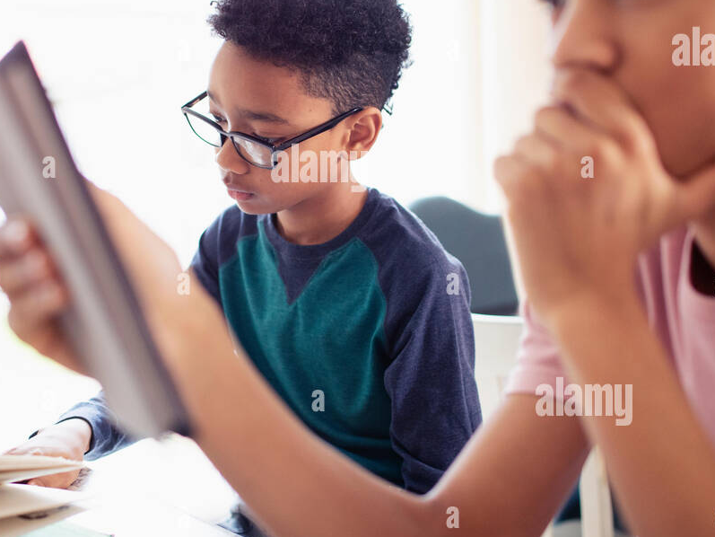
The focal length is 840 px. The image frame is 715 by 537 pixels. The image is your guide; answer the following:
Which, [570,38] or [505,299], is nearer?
[570,38]

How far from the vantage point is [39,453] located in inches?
35.0

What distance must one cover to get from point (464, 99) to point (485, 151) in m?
0.27

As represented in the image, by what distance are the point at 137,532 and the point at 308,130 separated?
665mm

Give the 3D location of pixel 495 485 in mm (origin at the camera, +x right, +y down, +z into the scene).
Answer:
(114, 179, 716)

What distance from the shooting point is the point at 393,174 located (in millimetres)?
3716

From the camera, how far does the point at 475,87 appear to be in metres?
3.92

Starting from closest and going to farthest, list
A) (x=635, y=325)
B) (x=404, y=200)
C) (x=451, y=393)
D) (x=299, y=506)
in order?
(x=635, y=325)
(x=299, y=506)
(x=451, y=393)
(x=404, y=200)

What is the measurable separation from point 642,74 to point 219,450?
38 cm

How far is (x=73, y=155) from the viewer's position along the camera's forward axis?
18.0 inches

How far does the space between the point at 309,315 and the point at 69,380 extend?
204cm

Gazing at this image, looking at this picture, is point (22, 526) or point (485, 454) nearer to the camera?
point (22, 526)

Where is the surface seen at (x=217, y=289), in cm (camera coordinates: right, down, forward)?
(-23, 3, 135)

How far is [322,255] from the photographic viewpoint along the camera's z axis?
1197mm

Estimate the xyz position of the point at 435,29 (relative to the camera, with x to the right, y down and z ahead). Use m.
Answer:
(0.36, -1.09, 3.78)

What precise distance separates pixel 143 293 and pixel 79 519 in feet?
0.88

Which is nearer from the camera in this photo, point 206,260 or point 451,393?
point 451,393

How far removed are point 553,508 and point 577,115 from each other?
38cm

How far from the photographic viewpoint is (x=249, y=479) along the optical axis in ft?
2.04

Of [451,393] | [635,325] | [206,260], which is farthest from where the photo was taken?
[206,260]

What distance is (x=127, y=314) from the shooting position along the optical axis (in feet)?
1.65

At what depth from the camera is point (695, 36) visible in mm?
514

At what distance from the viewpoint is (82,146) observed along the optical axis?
9.13 ft
